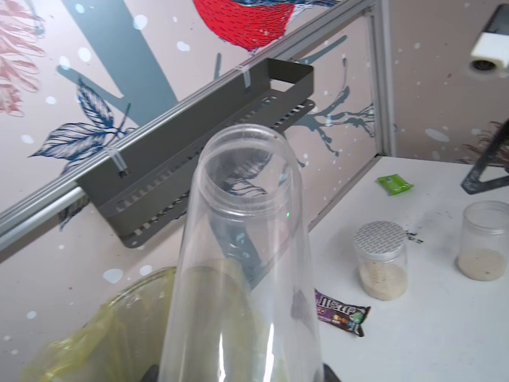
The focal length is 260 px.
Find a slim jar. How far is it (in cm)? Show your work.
Location: (489, 242)
Endpoints: (477, 280), (493, 200)
Span in pixels = √((493 − 477)² + (280 − 200)²) = 82 px
True span ≈ 13.4 cm
Distance from the camera = focal length × true span / span in pixels = 260 × 13.4 / 82 = 42.5 cm
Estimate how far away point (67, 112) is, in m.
0.403
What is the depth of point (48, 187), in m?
0.381
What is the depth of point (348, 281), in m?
0.567
